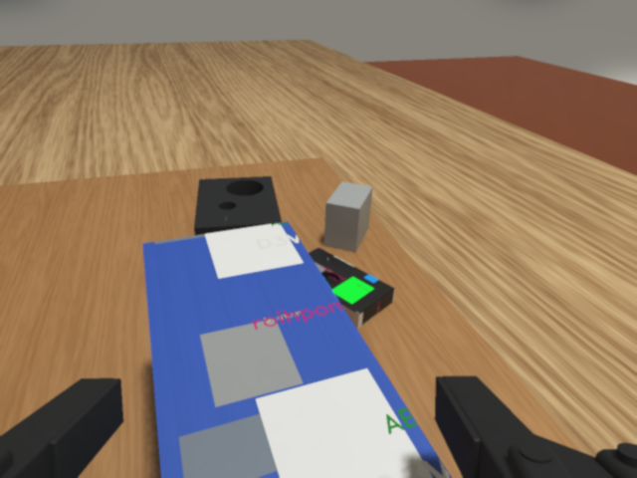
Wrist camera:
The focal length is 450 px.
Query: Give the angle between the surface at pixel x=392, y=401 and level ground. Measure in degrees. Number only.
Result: 0
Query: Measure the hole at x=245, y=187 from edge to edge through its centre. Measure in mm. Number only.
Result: 23
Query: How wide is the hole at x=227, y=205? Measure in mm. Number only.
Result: 10
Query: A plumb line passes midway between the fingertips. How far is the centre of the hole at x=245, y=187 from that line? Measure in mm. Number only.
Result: 190
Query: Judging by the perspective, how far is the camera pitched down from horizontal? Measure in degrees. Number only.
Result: 31
